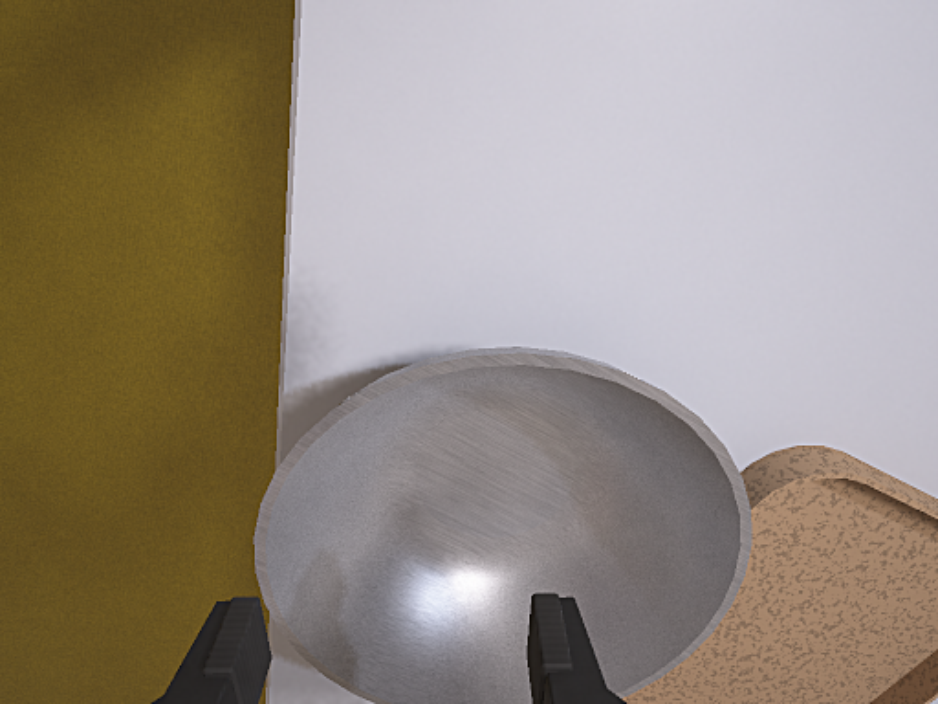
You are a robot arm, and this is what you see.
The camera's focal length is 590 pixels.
Would you say the tray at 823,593 is less than 100mm from the gripper's fingertips?
no

Work out how much the end effector should move sideways and vertically to point at point 528,35. Use millimetres. Roughly is fine. Number only. Use signs: + is right and up.
[30, 100]

How far ahead, along the approach direction, is the bowl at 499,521 from the gripper fingers? Use millimetres. Roughly is fine. Number only.
81

Determine the lateral and vertical displacement of the end effector required to align it with point 871,208 in the gripper's own frame. Use millimetres. Roughly is fine. Number only. Use signs: + is right and up.
[128, 58]

